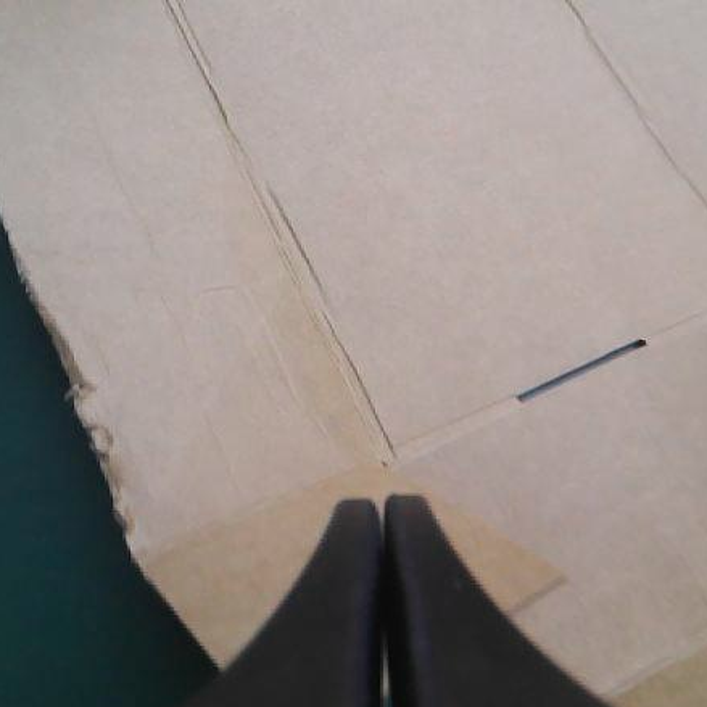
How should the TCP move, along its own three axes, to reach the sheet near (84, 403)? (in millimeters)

left: 106, down: 52, forward: 168

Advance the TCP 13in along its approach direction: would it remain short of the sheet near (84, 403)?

No.

